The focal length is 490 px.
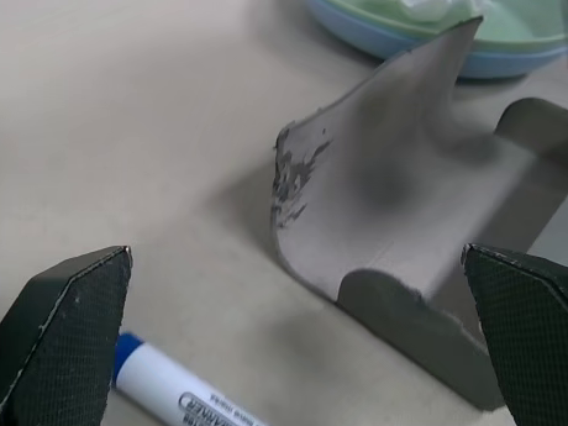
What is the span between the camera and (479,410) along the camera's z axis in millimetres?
143

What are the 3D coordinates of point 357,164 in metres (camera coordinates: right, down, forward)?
(0.030, -0.020, 0.205)

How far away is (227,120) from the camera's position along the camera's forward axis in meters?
0.230

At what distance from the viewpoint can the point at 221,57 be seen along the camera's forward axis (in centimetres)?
27.5

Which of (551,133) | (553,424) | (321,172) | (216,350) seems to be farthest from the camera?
(551,133)

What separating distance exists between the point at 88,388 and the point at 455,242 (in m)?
0.157

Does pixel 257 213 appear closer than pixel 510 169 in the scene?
Yes

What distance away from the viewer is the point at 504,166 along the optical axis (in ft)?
0.779

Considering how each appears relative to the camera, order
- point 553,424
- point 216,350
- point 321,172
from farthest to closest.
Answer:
1. point 321,172
2. point 216,350
3. point 553,424

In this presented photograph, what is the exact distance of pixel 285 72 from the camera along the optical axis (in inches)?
10.68

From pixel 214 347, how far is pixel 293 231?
0.184ft

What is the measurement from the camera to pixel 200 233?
17.5 centimetres

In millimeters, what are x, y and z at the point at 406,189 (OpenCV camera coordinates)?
(52, -10, 212)

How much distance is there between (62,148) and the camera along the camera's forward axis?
0.653 feet

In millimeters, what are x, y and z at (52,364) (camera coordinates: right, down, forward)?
(-31, 21, 64)

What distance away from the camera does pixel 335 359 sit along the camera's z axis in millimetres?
148

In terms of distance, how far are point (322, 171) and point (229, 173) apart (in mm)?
41

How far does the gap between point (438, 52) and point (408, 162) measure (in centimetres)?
4.9

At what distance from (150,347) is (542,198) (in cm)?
18.6

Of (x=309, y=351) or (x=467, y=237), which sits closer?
(x=309, y=351)

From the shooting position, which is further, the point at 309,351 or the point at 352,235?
the point at 352,235

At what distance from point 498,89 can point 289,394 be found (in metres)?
0.231

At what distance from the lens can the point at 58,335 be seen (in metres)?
0.066
